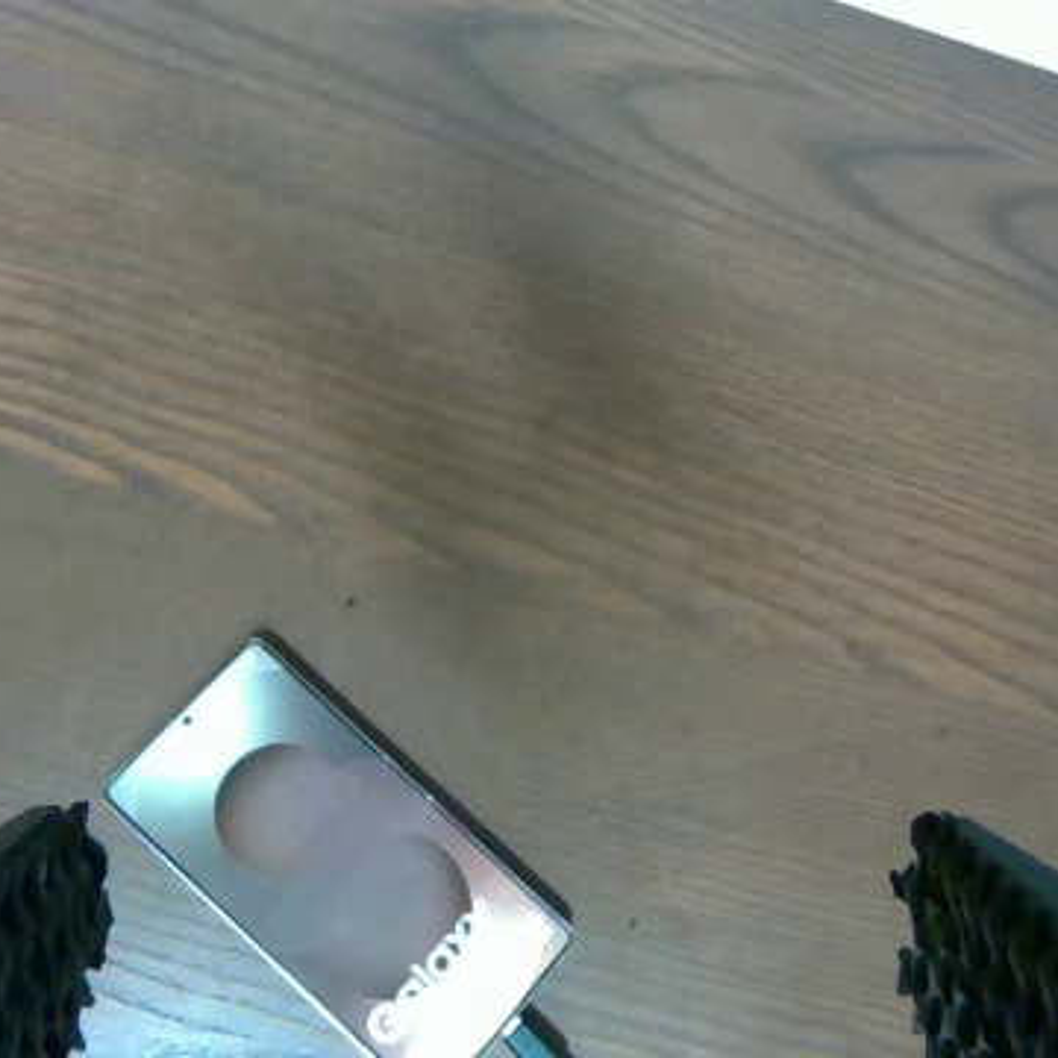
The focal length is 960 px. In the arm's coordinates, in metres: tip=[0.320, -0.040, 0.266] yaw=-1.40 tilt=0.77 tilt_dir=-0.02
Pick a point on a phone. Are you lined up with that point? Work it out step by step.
Phone: at (271, 794)
Going straight down, the gripper lands at: (385, 835)
Gap right in the picture ≈ -0.042 m
Gap up in the picture ≈ 0.014 m
Picture right, in the arm's axes = (cos(yaw), sin(yaw)) = (cos(-1.40), sin(-1.40)) = (0.170, -0.985)
Picture up, in the arm's axes = (-sin(yaw), cos(yaw)) = (0.985, 0.170)
Move = gap right × picture right + gap up × picture up = -0.042 × (0.170, -0.985) + 0.014 × (0.985, 0.170) = (0.007, 0.044) m
Goal = tip + move = (0.320, -0.040) + (0.007, 0.044) = (0.327, 0.004) m
Distance to move = √(0.007² + 0.044²) = 0.045 m
Lined up (within 0.02 m)? 0.045 ≥ 0.02, so no
